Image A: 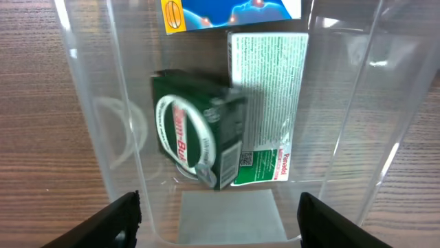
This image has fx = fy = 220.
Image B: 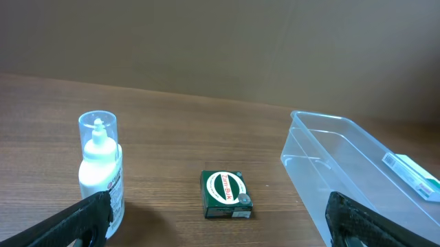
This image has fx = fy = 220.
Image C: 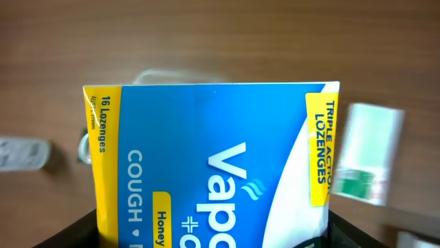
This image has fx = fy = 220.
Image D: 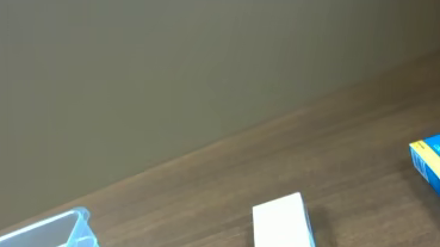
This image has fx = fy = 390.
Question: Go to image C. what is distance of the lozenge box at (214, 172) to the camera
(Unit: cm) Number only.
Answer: 6.7

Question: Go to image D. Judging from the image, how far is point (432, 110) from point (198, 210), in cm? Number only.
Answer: 31.0

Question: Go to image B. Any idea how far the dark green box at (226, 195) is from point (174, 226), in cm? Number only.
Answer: 7.5

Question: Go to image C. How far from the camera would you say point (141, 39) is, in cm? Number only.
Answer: 43.1

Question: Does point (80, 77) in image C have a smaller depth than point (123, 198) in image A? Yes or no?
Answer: No

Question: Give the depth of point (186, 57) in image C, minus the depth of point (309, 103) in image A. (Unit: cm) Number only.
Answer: 20.3

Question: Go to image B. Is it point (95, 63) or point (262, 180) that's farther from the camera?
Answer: point (95, 63)

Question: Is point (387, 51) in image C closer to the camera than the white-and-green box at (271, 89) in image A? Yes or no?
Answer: No

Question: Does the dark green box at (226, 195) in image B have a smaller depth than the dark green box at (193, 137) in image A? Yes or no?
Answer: No

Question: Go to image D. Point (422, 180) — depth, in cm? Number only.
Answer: 36.9

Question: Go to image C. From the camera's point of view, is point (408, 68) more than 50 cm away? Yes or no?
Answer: No

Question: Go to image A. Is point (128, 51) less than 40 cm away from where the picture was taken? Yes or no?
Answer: Yes

